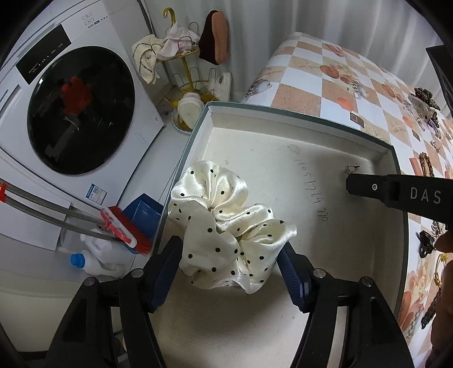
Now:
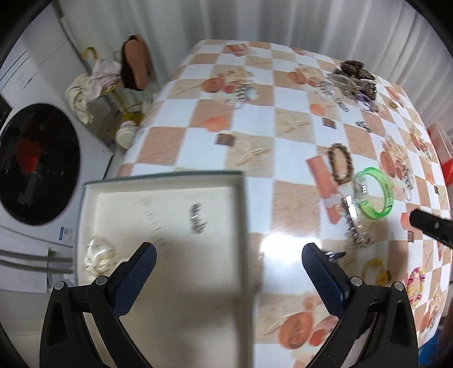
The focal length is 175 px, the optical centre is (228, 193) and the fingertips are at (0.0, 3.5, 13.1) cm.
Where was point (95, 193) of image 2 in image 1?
[211, 123]
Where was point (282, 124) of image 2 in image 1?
[390, 124]
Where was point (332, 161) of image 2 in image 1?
[422, 165]
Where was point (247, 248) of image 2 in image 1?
[394, 218]
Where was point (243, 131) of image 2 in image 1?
[367, 118]
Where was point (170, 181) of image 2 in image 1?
[326, 133]
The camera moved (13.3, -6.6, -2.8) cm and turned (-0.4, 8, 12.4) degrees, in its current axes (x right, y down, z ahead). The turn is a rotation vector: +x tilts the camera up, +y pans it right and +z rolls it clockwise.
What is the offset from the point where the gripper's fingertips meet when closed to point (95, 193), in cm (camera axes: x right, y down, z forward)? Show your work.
Match in image 1: (211, 123)
Lens distortion: too large to triangulate
Estimated depth ≈ 19.6 cm
Right of the camera ≈ -18.9 cm
Down from the camera ≈ 0.0 cm
Offset = (right, down, depth) − fingertips = (-18.9, 0.0, 19.6) − (0.0, 3.5, 13.1) = (-18.9, -3.5, 6.5) cm
If I closed now, would that point be between the fingertips? no
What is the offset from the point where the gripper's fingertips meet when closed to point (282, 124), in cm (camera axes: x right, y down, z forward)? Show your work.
Match in image 1: (390, 124)
Lens distortion: too large to triangulate
Estimated depth ≈ 24.0 cm
Right of the camera ≈ 8.1 cm
Down from the camera ≈ -10.3 cm
Offset = (right, down, depth) − fingertips = (8.1, -10.3, 24.0) − (0.0, 3.5, 13.1) = (8.1, -13.8, 10.9) cm
If I closed now, would that point be between the fingertips? no
